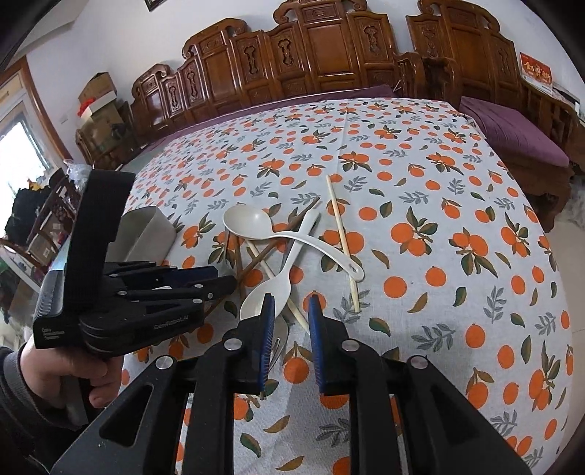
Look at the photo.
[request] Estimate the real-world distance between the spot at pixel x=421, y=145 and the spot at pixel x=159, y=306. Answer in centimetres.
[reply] 40.4 cm
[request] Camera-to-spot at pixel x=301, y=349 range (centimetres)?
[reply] 16.8 cm
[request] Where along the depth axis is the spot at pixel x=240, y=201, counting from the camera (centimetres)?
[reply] 31.8 cm
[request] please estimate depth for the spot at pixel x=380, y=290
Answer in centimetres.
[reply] 18.2 cm
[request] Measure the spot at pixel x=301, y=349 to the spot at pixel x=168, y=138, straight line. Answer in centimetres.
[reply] 176.9 cm
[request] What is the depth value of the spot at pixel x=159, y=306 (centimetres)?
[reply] 11.8 cm
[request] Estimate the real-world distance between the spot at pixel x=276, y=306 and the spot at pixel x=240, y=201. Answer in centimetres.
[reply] 18.4 cm
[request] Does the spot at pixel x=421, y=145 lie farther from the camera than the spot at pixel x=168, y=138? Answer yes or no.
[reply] No
